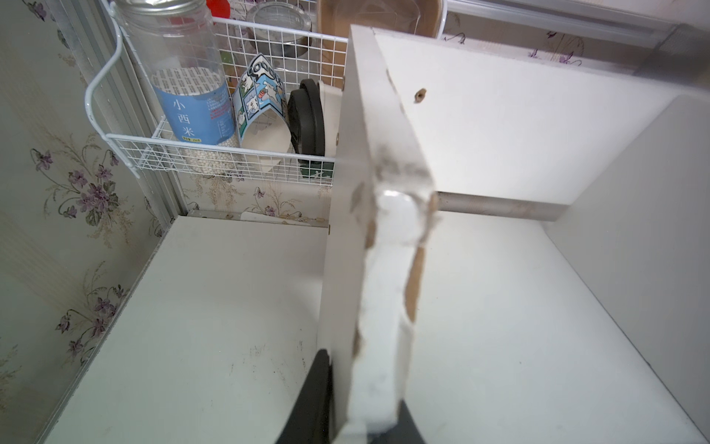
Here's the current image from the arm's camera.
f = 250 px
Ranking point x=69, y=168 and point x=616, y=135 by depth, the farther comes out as point x=69, y=168.
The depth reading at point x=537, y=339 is 146 mm.
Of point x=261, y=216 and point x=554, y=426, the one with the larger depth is point x=261, y=216.
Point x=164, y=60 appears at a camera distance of 189 mm.
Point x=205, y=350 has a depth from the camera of 342 mm.
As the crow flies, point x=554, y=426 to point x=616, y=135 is 156 mm.
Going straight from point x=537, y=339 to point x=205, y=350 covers 380 mm.
